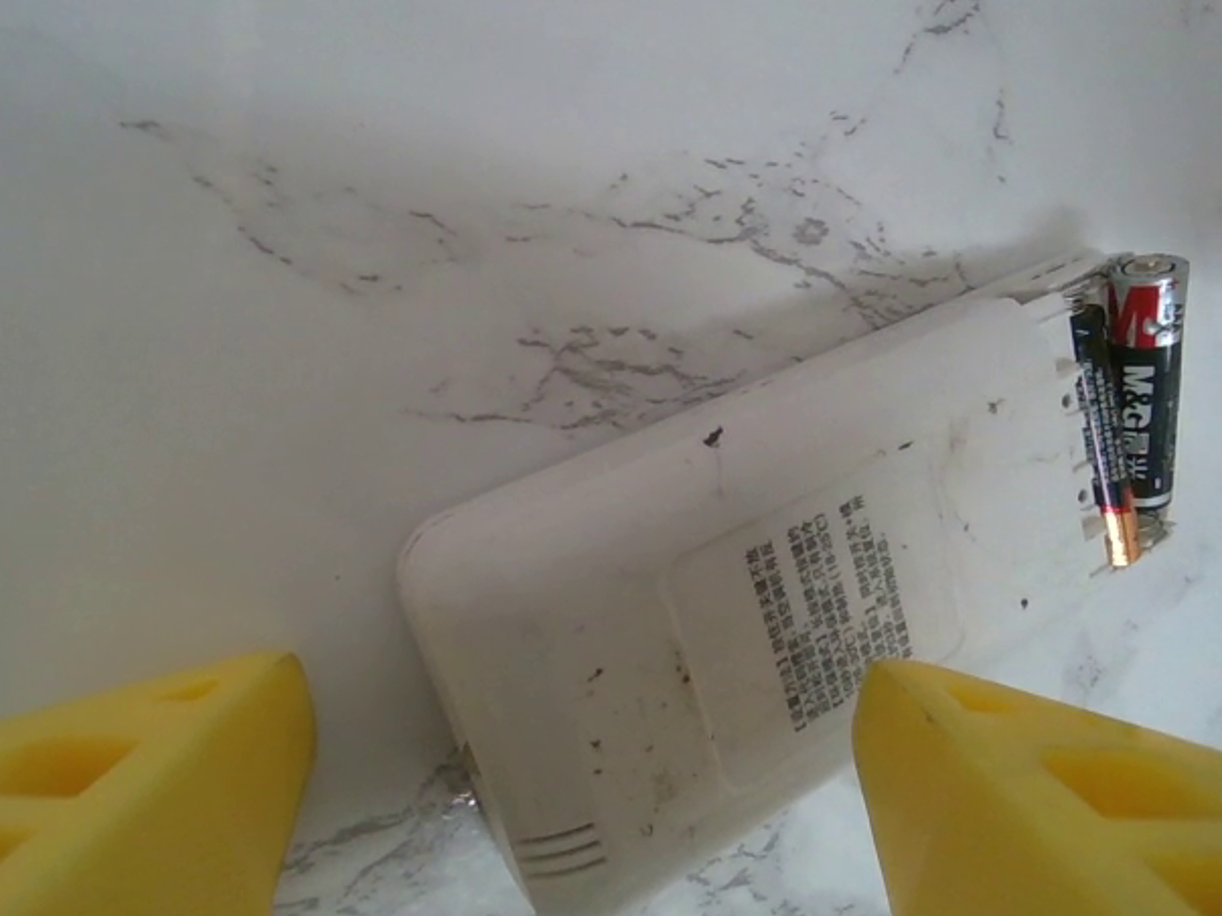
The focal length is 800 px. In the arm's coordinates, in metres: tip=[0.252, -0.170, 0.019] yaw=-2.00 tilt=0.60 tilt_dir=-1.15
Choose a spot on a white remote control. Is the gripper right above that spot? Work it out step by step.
White remote control: pixel (740, 655)
Going straight down, the gripper lands at: (582, 695)
Error right in the image ≈ 0.017 m
Error up in the image ≈ 0.006 m
Image right, in the arm's axes = (cos(yaw), sin(yaw)) = (cos(-2.00), sin(-2.00)) = (-0.416, -0.909)
Image up, in the arm's axes = (-sin(yaw), cos(yaw)) = (0.909, -0.416)
Move = error right × image right + error up × image up = 0.017 × (-0.416, -0.909) + 0.006 × (0.909, -0.416) = (-0.002, -0.018) m
Goal = tip + move = (0.252, -0.170) + (-0.002, -0.018) = (0.250, -0.188) m
Distance to move = √((-0.002)² + (-0.018)²) = 0.018 m
Lined up (within 0.02 m)? 0.018 < 0.02, so yes
